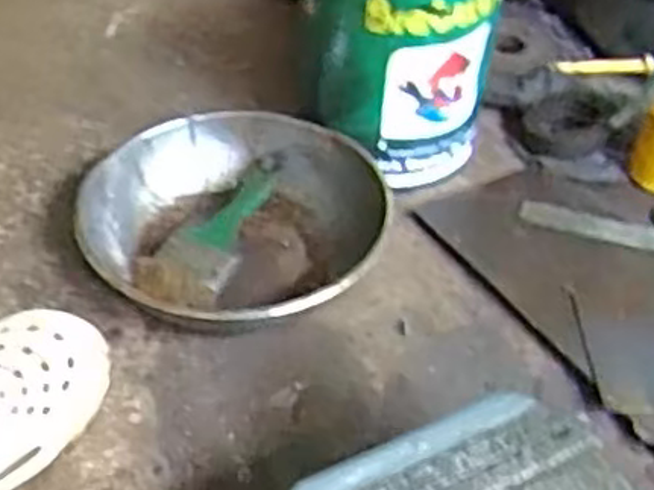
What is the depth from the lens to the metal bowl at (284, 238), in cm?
77.7
